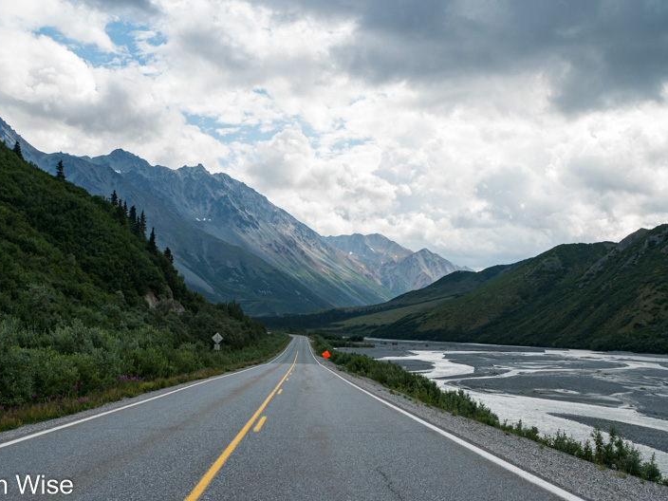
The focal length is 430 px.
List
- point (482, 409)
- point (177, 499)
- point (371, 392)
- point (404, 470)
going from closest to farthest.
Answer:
1. point (177, 499)
2. point (404, 470)
3. point (482, 409)
4. point (371, 392)

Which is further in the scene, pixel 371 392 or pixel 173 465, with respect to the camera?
pixel 371 392

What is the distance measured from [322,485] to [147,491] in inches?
88.3

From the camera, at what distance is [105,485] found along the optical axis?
20.4 ft

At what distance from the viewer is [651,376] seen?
137 ft

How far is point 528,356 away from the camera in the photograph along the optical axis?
75.5m

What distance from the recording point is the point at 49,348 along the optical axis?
722 inches

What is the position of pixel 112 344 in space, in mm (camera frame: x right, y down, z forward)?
(-11474, 4963, 24105)

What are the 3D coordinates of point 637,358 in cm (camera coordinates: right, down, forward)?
(5244, 1864, 7014)

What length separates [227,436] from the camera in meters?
9.35

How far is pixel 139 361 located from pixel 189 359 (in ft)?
21.3

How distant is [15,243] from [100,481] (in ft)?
144

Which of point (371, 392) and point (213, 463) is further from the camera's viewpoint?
point (371, 392)

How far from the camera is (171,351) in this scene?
2964 centimetres

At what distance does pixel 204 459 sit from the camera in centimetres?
746

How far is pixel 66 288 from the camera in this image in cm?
4053

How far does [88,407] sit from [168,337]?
2679cm

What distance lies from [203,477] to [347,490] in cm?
210

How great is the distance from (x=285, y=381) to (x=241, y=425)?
47.4 ft

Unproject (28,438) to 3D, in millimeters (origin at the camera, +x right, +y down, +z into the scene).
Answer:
(-6079, 3798, 9425)

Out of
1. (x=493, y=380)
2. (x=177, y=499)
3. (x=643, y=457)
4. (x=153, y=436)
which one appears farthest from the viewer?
(x=493, y=380)

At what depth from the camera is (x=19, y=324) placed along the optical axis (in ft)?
85.6

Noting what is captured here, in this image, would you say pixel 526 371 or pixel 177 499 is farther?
pixel 526 371
